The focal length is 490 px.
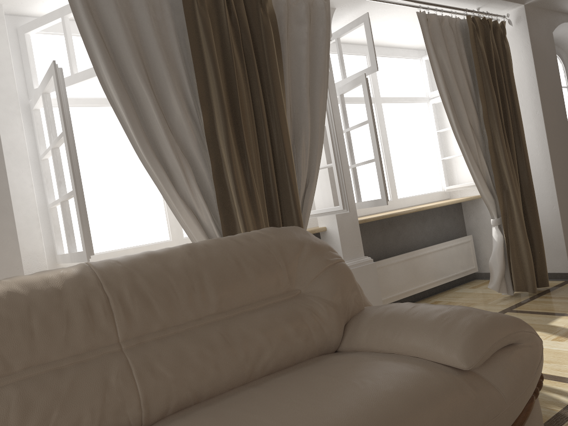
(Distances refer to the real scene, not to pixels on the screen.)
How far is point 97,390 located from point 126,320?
0.21 metres

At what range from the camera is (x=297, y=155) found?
9.06 ft

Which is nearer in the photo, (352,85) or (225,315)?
(225,315)

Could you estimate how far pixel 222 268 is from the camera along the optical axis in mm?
1611

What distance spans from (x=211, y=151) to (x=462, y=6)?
2646 mm

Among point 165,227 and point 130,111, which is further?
point 165,227

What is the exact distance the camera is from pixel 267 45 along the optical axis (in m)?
2.60

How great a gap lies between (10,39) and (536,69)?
12.6 feet

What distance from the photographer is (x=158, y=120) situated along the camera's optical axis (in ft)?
7.47

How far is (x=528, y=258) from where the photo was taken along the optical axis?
3.72m

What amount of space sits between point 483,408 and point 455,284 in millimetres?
3528

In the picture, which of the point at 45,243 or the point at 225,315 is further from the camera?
the point at 45,243

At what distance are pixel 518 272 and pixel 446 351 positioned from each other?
9.05ft

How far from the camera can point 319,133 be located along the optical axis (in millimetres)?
2862

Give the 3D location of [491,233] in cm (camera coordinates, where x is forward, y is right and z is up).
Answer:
(457, 193, -19)

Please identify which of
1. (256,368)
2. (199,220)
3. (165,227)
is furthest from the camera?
(165,227)

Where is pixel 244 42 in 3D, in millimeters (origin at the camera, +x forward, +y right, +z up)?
(2568, -207, 888)

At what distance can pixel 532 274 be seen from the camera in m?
3.72

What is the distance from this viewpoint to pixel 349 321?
1.75m

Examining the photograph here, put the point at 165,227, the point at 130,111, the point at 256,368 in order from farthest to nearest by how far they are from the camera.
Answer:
1. the point at 165,227
2. the point at 130,111
3. the point at 256,368

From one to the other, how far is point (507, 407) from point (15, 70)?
2848 mm

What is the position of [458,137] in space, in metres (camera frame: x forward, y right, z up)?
(3.67, 1.30, 0.57)

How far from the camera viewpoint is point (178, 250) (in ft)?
5.46
